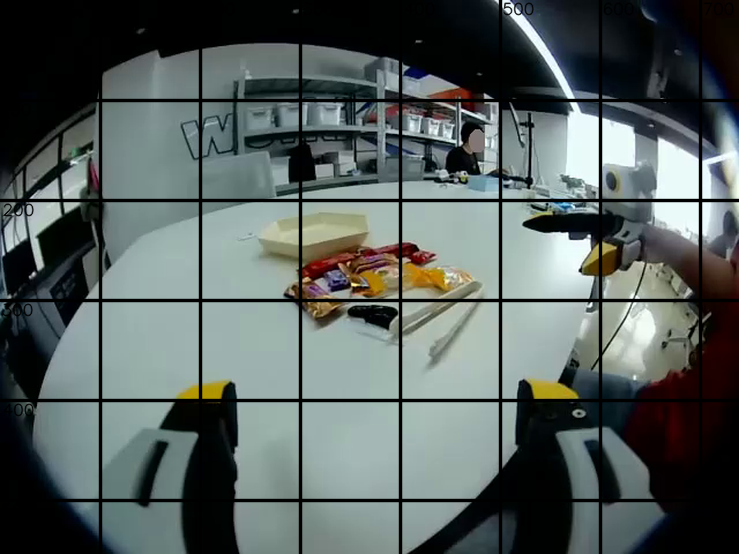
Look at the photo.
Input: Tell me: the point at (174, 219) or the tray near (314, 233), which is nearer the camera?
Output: The closer one is the tray near (314, 233).
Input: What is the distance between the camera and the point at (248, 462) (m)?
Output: Estimated at 0.105 metres.
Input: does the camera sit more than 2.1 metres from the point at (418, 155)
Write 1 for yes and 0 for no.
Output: 1
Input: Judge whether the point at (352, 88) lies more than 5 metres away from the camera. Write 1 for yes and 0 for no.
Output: 0
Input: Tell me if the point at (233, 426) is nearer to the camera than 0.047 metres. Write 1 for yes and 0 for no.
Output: 0
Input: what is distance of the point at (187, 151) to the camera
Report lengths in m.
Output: About 1.656 metres.
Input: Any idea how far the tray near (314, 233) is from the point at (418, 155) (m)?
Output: Approximately 3.326 metres.
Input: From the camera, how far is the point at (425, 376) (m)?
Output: Looks like 0.176 metres.
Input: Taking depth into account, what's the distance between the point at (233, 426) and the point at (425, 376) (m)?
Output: It comes to 0.141 metres.
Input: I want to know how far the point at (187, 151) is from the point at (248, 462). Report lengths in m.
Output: Roughly 2.746 metres.
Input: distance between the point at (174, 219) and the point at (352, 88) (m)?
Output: About 2.382 metres apart.
